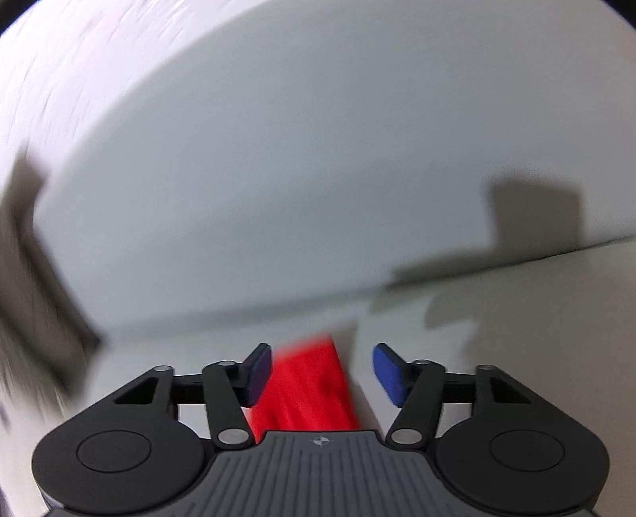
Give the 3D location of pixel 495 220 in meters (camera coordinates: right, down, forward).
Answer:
(0.155, -0.052, 0.232)

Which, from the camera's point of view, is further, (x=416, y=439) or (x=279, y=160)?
(x=279, y=160)

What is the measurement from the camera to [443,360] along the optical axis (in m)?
0.203

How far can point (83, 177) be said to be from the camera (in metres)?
0.275

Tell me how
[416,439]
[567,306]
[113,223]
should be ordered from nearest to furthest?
[416,439] < [567,306] < [113,223]

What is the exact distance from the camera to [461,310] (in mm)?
219

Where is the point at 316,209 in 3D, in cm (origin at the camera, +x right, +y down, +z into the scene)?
(-0.7, -6.1, 25.8)

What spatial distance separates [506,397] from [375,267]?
214 mm

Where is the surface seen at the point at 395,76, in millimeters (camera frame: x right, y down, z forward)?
(55, -152, 182)

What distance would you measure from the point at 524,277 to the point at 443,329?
3.42 inches

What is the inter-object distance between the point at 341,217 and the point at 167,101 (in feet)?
0.669

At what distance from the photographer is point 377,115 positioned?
0.203 m

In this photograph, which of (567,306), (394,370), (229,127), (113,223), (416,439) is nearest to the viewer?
(416,439)

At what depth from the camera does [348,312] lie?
26.0 cm

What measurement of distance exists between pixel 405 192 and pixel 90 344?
0.602m

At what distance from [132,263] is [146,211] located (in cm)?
9.5

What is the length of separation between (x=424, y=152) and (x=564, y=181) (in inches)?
5.64

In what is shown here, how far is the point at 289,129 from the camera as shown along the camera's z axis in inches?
8.65

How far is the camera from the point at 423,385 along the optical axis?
0.264 feet

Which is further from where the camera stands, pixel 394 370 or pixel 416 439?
pixel 394 370

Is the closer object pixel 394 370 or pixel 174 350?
pixel 394 370

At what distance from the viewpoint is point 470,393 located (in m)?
0.082

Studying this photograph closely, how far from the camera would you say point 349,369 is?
22.8 centimetres
